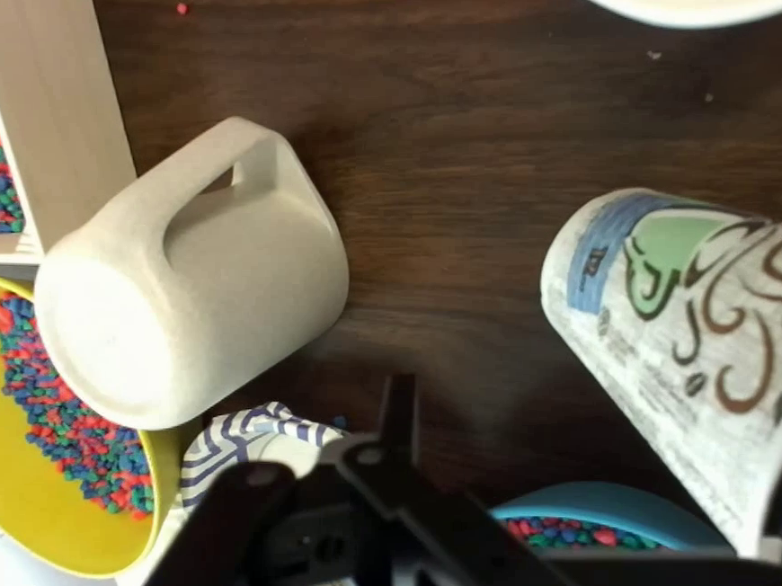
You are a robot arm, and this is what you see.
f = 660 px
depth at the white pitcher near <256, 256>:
258 mm.
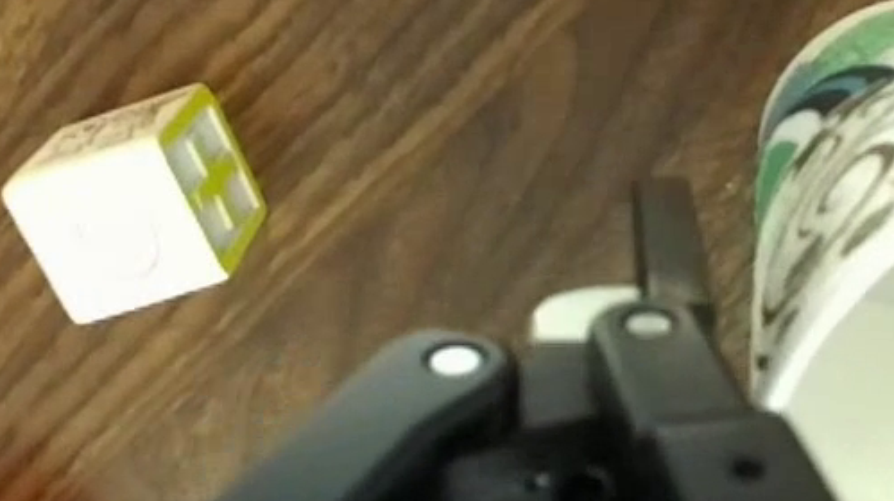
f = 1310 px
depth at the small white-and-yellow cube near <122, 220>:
229 mm.
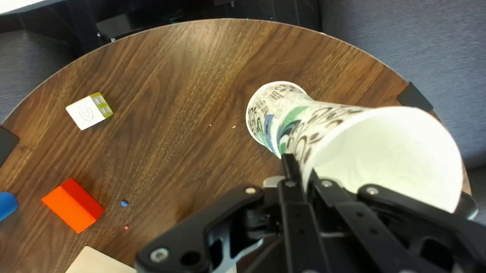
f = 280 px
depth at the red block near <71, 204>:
331 mm.
